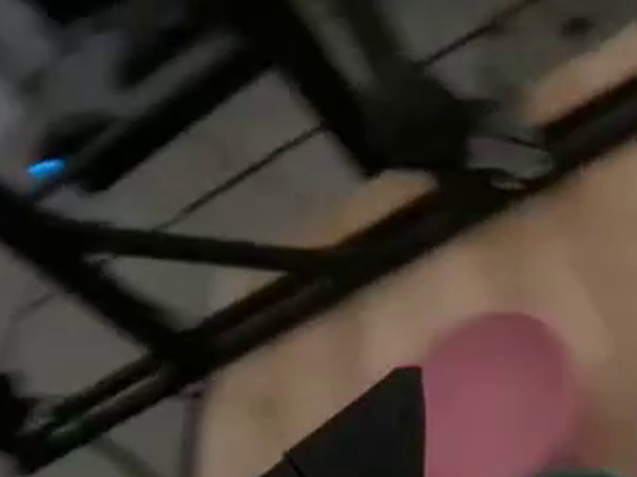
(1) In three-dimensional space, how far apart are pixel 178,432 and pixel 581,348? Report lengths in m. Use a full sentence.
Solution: Pixel 178,432 and pixel 581,348 sit about 0.477 meters from each other.
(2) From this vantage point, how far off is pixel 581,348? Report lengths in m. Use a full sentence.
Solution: The photo places pixel 581,348 at a depth of 0.529 meters.
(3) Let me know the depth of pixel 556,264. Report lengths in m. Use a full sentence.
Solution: From where the picture was taken, pixel 556,264 is about 0.610 meters away.
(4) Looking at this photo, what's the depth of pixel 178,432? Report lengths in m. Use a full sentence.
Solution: Looking through the camera, pixel 178,432 is about 0.814 meters away.
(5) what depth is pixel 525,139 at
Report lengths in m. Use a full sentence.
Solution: Pixel 525,139 sits 0.690 meters from the camera.
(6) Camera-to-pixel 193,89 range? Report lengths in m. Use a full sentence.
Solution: The depth at pixel 193,89 is 0.979 meters.
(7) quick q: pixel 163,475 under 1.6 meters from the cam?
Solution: yes
